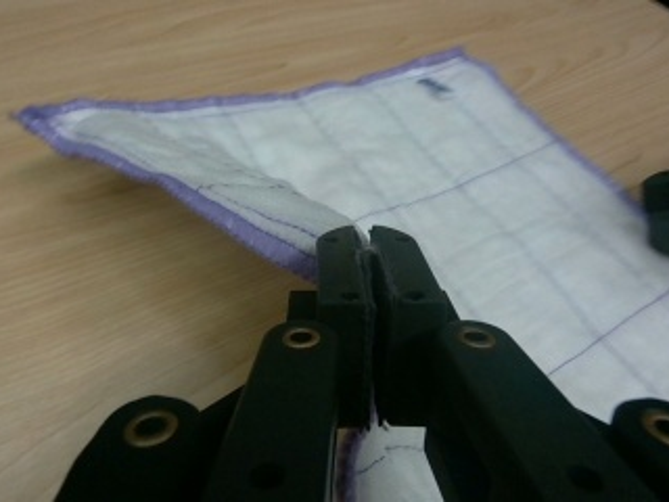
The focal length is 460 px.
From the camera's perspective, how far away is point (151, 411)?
60mm

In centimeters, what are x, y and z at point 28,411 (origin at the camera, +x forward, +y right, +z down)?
(14.2, -9.9, 5.2)

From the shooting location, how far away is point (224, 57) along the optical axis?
27.2cm

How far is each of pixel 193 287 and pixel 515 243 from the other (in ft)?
0.49

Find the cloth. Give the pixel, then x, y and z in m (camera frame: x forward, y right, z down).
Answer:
(463, 170), at (0.246, 0.069, -0.043)

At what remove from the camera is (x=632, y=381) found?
0.614 feet

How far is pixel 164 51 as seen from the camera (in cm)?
26.6

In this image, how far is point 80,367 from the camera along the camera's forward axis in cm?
15.3

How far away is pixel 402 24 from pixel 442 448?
32.5cm

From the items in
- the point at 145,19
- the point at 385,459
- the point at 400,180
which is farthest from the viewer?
the point at 145,19

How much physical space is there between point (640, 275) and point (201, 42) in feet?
0.90

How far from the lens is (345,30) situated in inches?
12.35

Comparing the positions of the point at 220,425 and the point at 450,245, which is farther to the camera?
the point at 450,245

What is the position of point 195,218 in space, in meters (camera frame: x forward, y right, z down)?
(0.198, -0.061, -0.014)

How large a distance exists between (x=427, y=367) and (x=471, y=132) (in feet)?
0.71

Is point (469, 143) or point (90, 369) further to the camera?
point (469, 143)

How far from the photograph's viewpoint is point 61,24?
266mm

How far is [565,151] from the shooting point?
0.27 meters
